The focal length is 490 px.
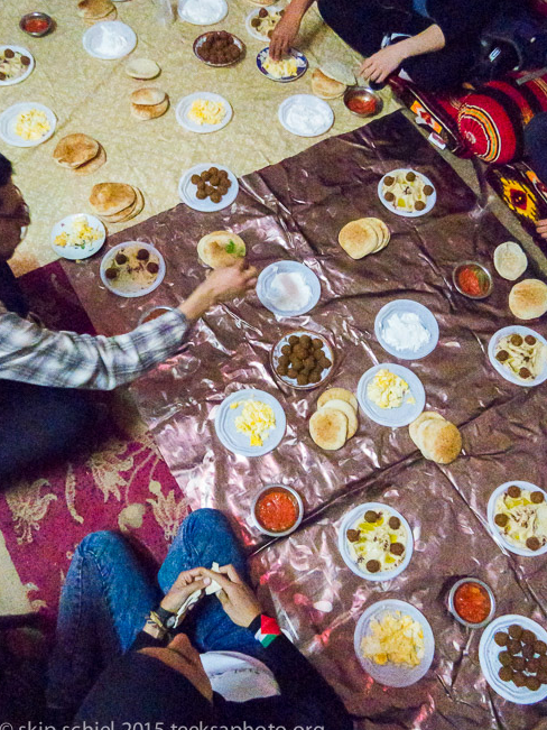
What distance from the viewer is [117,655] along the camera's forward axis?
1.98m

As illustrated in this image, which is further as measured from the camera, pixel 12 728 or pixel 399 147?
pixel 399 147

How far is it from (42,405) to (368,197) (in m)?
2.12

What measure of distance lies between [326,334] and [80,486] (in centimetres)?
147

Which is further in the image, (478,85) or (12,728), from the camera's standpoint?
(478,85)

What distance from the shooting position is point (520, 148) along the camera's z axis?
9.82ft

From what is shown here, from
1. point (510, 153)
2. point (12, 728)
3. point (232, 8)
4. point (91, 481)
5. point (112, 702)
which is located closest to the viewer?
point (112, 702)

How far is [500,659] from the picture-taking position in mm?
2003

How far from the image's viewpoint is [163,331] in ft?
7.08

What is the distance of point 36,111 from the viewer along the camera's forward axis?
123 inches

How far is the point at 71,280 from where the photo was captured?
271cm

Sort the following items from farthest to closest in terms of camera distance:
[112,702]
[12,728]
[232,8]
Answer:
[232,8]
[12,728]
[112,702]

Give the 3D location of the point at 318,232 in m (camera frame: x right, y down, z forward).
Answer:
(0.26, -0.76, 2.83)

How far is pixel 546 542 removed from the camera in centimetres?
220

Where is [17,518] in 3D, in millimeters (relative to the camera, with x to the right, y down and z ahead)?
(-1262, 758, 2441)

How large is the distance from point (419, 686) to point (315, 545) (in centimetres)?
69

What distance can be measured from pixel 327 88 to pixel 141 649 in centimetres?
328

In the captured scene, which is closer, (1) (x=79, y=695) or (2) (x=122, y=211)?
(1) (x=79, y=695)

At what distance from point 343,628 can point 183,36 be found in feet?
12.5

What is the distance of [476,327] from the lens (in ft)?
8.62

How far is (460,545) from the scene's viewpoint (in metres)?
2.22

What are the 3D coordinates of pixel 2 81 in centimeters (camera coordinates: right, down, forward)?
(-176, -184, 326)

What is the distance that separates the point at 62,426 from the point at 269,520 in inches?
42.3
